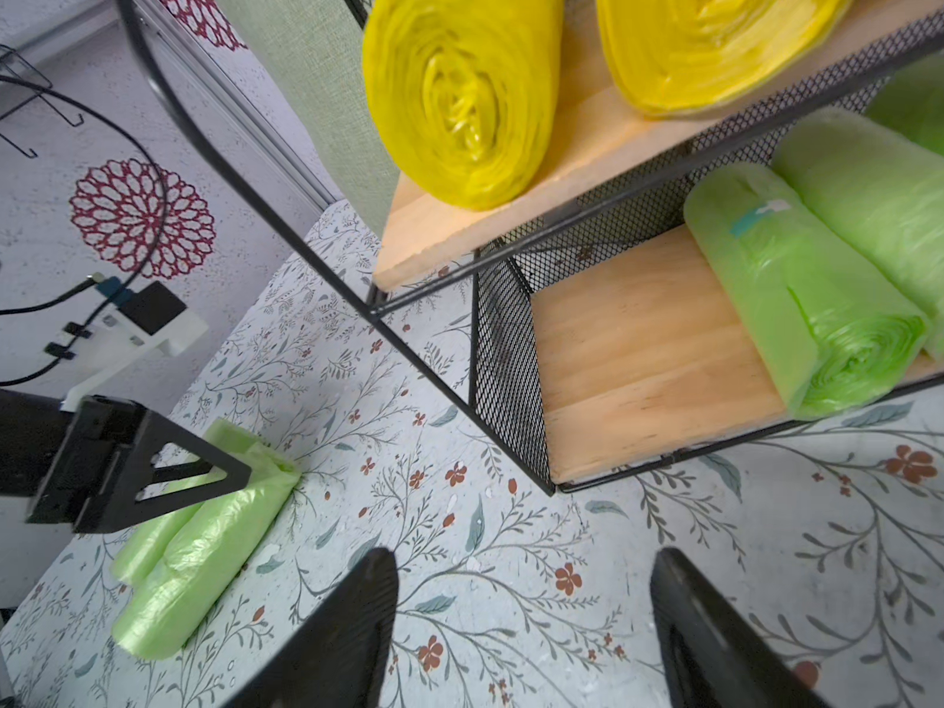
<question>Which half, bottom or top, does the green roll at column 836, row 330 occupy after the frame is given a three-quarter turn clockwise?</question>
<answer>top</answer>
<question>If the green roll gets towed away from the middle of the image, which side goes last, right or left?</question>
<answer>left</answer>
